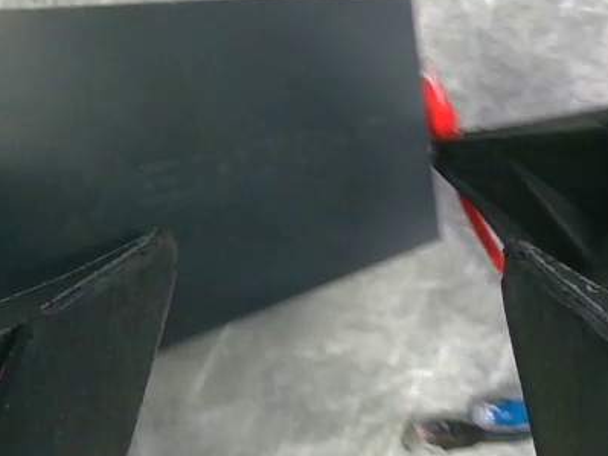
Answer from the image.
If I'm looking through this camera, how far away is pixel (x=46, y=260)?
16.0cm.
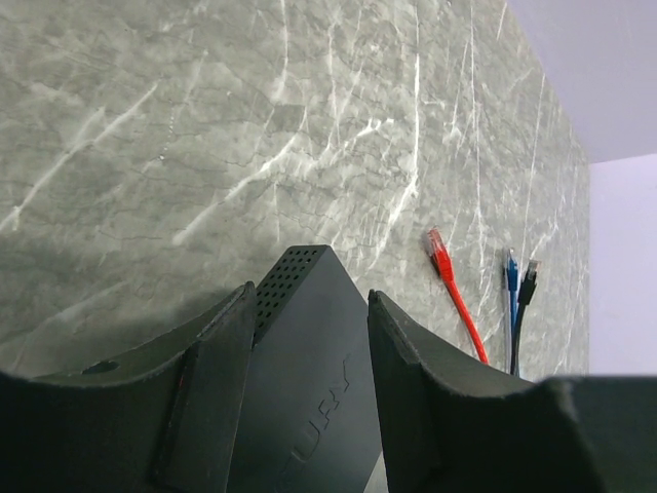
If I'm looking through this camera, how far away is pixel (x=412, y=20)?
28.1cm.
